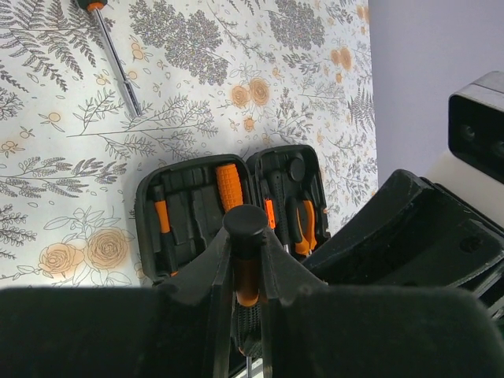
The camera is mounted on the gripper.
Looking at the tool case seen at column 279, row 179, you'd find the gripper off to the left in this shot.
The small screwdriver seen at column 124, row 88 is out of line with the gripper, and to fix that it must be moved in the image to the right.
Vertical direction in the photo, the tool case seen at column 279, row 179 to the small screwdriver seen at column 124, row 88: up.
